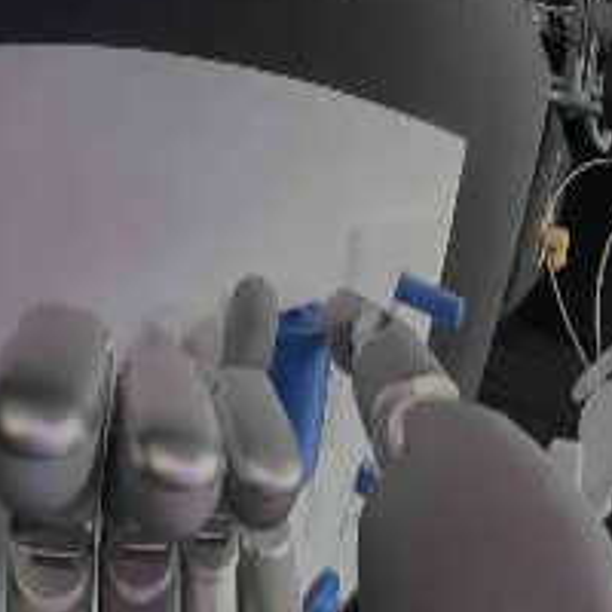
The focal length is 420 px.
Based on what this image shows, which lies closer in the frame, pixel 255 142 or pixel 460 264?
pixel 255 142

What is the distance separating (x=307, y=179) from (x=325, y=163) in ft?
0.04

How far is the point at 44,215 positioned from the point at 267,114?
0.279 ft

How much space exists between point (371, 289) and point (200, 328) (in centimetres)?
12.3

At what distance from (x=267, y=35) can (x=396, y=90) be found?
0.10 metres

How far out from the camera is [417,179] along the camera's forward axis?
0.863ft

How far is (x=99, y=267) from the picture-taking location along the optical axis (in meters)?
0.11

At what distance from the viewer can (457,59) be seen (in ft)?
0.92

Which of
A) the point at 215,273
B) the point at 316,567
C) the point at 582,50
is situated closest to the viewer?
the point at 215,273

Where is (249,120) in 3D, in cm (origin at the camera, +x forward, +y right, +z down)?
(14.4, -2.0, -5.3)

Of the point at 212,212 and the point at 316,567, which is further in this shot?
the point at 316,567

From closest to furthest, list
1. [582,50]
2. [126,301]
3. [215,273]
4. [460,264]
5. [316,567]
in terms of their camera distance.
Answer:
[126,301] → [215,273] → [316,567] → [460,264] → [582,50]

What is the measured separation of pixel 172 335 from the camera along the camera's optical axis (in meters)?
0.14

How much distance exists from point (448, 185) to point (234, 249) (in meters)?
0.22

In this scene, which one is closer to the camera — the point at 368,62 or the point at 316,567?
the point at 368,62

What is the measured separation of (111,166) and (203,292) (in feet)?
0.16

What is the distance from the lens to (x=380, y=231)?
23.6 centimetres

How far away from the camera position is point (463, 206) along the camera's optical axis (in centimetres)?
36.4

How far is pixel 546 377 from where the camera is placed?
2.00 m

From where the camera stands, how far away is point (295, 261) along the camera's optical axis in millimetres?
182

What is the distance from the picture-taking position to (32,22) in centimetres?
8.1

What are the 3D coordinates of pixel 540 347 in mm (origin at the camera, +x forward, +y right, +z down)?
(2348, 1468, 155)

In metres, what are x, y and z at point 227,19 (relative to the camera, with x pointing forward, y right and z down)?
(0.128, -0.025, -0.078)
